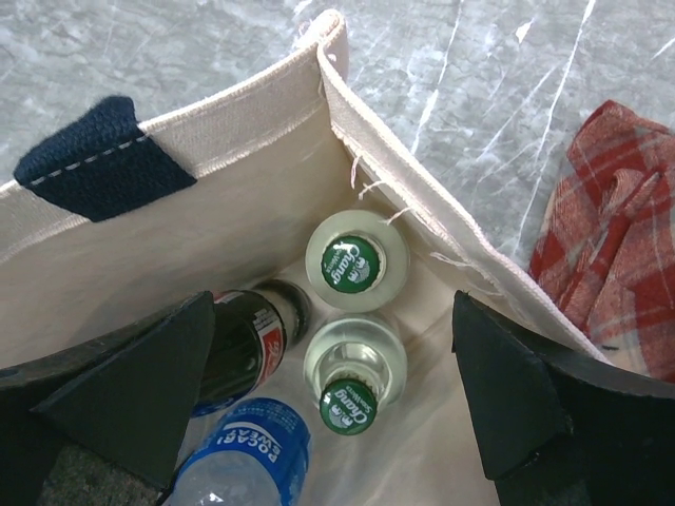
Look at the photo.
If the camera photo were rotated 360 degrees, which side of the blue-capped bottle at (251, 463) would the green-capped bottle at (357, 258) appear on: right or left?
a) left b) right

b)

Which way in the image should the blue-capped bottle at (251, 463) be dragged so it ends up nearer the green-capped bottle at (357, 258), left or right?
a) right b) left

a)

